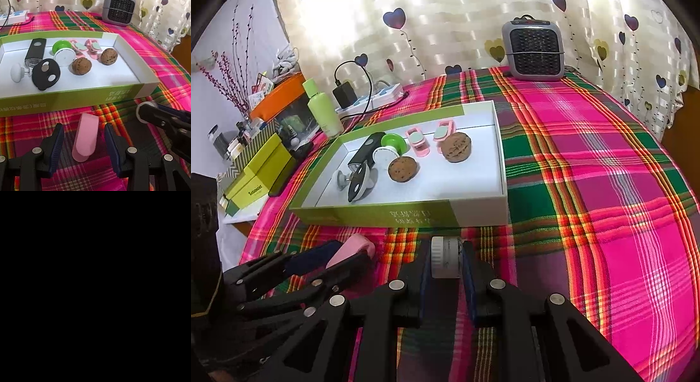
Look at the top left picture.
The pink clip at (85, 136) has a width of 2.0 centimetres.
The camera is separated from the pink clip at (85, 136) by 10.7 centimetres.
